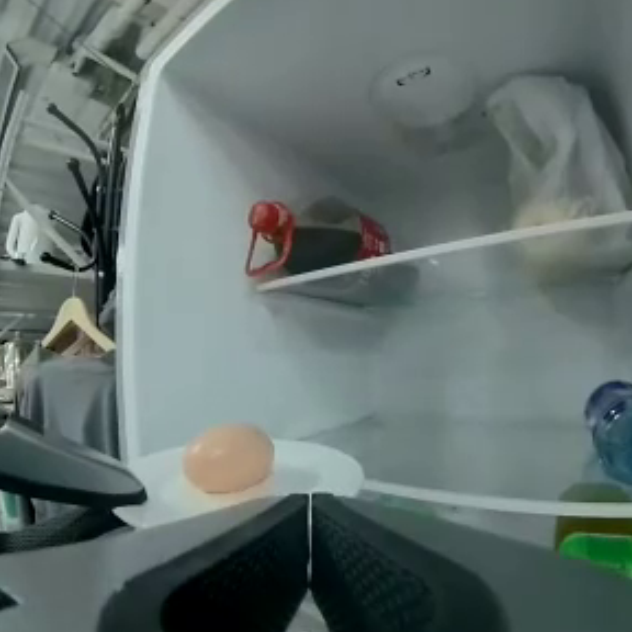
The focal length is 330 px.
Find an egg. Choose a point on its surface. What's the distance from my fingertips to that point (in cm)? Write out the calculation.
Where the fingertips would meet: pixel (289, 497), depth: about 10.7 cm
Egg: pixel (233, 455), depth: about 18.9 cm
Forward = object depth - fingertip depth = 18.9 - 10.7 = 8.2 cm
Right of the fingertips: about -3.9 cm
Down from the fingertips: about 1.5 cm
Distance = sqrt(forward^2 + right^2 + down^2) = sqrt(8.2^2 + (-3.9)^2 + 1.5^2) = 9.2 cm
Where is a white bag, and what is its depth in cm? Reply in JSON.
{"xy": [565, 159], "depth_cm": 25.5}
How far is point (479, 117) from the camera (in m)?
0.33
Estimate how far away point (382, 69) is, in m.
0.28
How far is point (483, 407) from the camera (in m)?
0.47
